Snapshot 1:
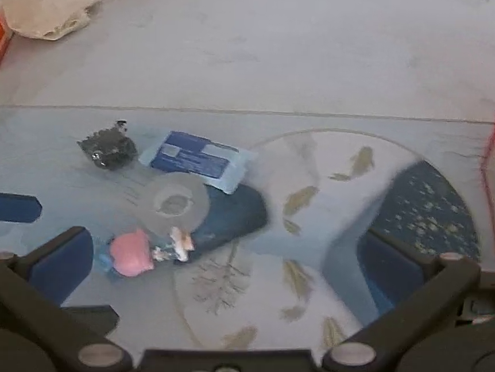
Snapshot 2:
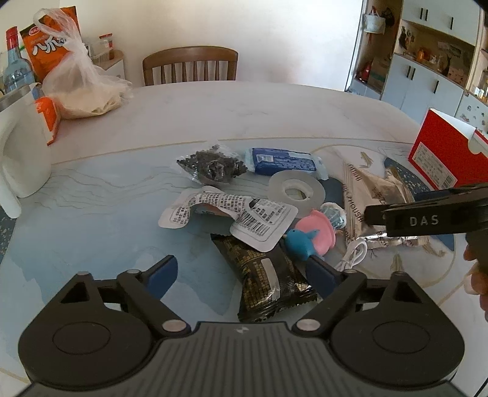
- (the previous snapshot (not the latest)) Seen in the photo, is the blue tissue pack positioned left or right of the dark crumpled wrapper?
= right
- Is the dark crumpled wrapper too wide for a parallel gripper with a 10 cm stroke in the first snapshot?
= no
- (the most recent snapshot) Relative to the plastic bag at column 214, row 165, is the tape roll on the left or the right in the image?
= right
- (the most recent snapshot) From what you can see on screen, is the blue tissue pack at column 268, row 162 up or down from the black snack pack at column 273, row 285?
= up
